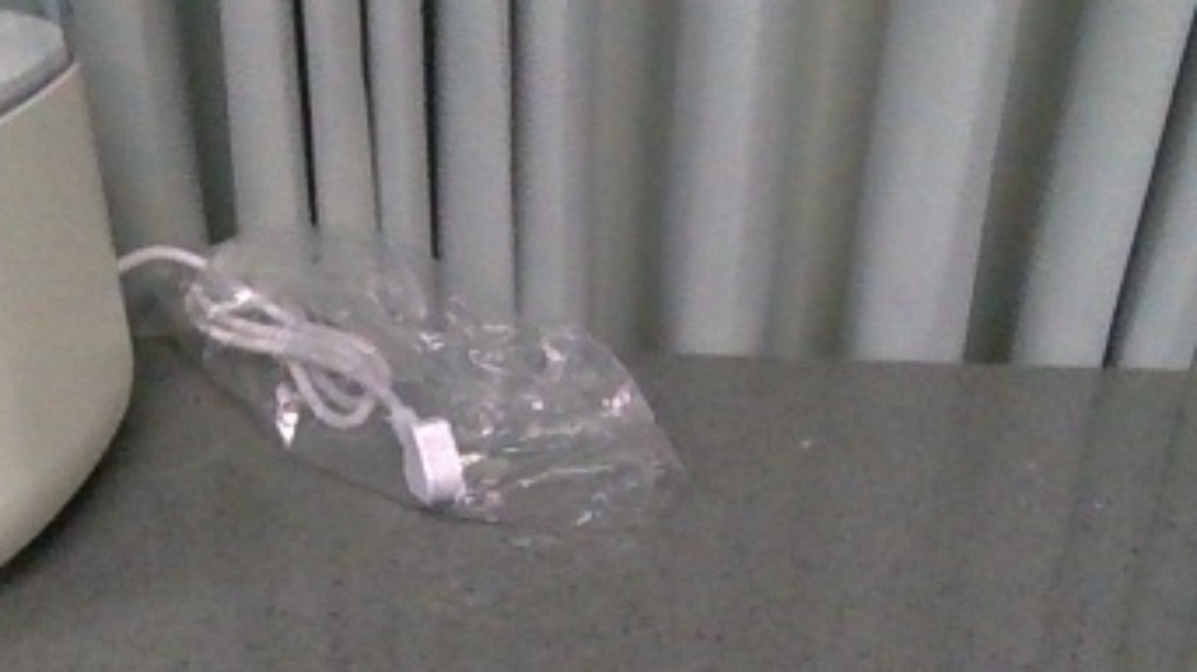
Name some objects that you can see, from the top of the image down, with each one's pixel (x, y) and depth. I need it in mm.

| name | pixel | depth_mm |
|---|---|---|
| clear plastic bag | [358, 355] | 616 |
| white power cord | [341, 376] | 615 |

